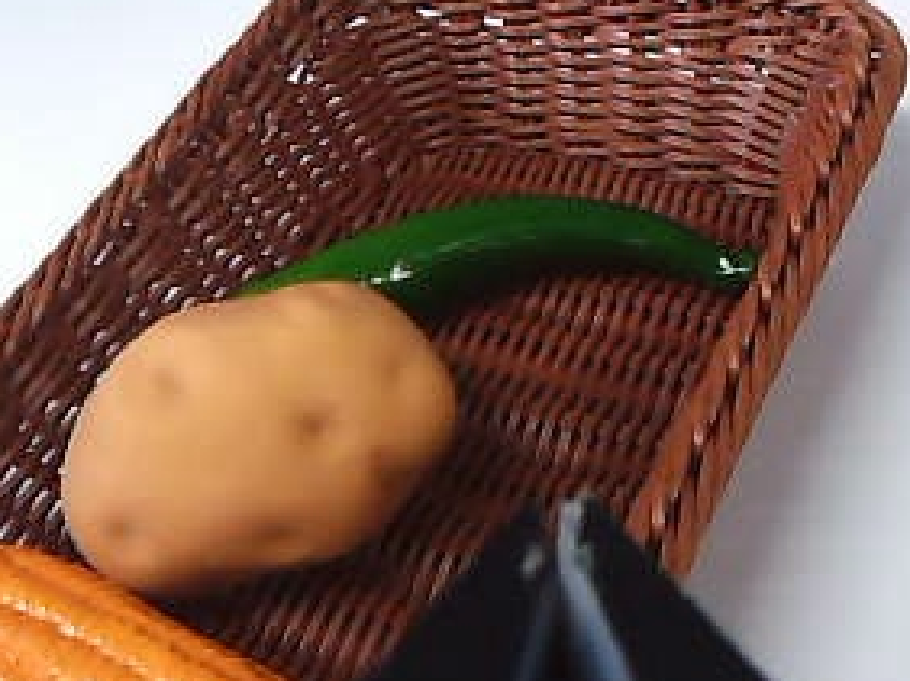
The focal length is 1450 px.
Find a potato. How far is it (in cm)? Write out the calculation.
Location: (259, 434)
Edges: (63, 486), (449, 382)
Apparent size = sqrt((449 - 63)**2 + (486 - 382)**2) = 400 px
Actual size ~ 8.8 cm
Depth = focal length * actual size / apparent size = 1450 * 8.8 / 400 = 31.9 cm
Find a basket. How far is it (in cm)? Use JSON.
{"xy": [411, 79], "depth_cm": 45.6}
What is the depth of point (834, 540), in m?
0.353
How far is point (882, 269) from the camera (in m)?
0.410
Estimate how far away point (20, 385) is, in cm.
35.9
